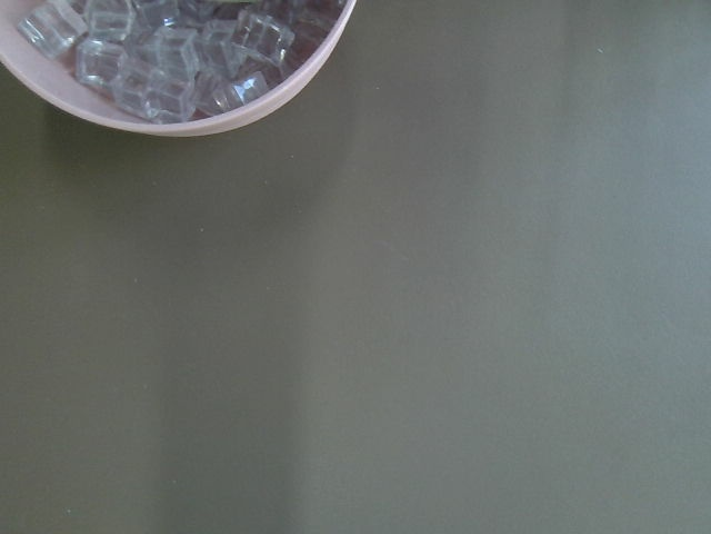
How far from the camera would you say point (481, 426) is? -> 33.1 cm
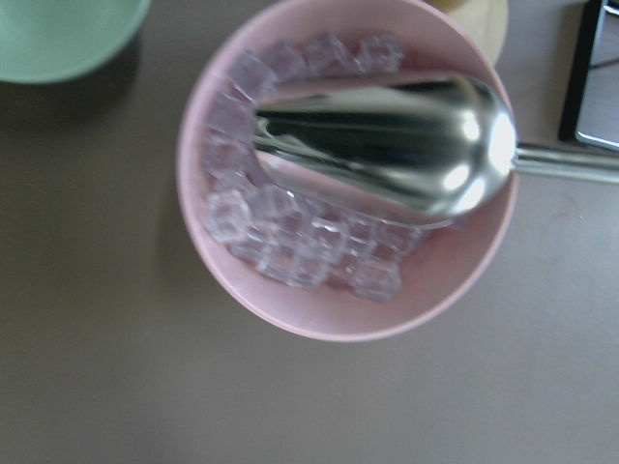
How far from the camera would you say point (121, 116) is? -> 35.0 cm
